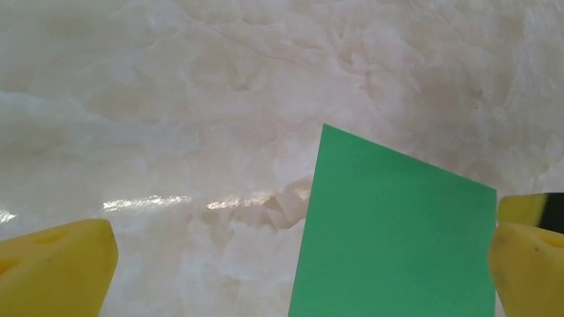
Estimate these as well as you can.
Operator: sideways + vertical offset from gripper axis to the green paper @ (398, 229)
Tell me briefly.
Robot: Move the gripper 6.8 cm right and 12.5 cm down.
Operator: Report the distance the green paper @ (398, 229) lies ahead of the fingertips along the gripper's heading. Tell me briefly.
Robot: The green paper @ (398, 229) is 13.1 cm ahead.
